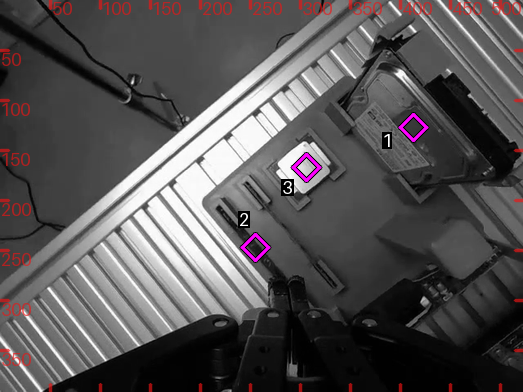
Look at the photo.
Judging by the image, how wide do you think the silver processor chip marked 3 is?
1.9 inches
